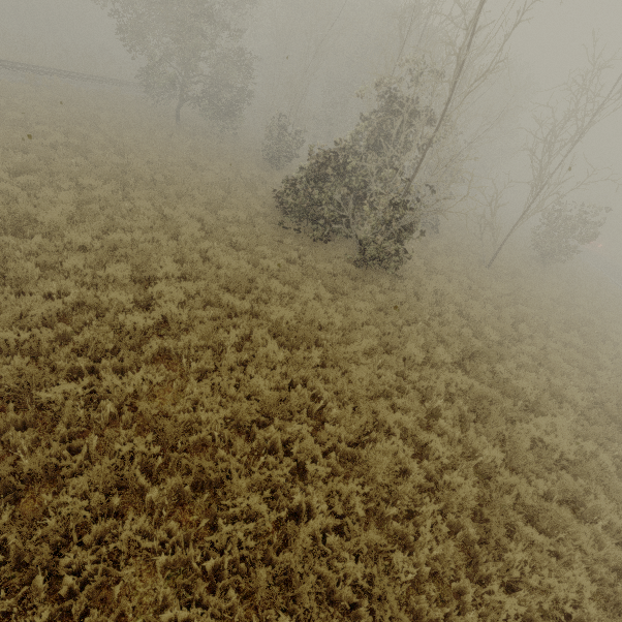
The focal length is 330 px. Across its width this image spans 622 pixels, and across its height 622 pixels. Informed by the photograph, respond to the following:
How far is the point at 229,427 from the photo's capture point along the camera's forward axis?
5.46m

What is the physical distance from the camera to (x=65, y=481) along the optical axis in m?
4.08

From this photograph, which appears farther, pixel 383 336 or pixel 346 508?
pixel 383 336

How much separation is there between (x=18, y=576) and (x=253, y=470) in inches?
105

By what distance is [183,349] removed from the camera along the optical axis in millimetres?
6477

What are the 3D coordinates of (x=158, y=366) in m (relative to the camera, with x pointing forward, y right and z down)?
(6.29, -2.91, 1.06)

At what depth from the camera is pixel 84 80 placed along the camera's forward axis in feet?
88.6

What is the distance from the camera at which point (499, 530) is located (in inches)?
198

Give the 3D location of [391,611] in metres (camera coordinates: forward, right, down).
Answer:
(3.65, 0.89, 3.34)

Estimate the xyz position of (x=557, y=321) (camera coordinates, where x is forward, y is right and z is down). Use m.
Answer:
(15.00, 11.15, 0.49)

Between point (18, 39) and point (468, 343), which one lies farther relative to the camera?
point (18, 39)

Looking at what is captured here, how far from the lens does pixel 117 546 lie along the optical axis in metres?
3.59

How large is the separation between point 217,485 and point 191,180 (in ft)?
46.6

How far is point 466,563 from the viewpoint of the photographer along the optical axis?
5003 millimetres

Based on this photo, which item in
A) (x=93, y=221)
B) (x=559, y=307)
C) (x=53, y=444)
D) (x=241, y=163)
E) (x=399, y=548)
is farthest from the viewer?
(x=241, y=163)

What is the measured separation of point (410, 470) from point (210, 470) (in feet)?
11.4

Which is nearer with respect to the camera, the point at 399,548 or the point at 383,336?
the point at 399,548

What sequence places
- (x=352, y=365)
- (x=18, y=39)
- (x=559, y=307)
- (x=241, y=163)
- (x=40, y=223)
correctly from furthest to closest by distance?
1. (x=18, y=39)
2. (x=241, y=163)
3. (x=559, y=307)
4. (x=40, y=223)
5. (x=352, y=365)

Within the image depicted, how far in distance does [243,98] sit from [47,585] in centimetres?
3048

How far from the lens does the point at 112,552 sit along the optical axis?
12.6 feet
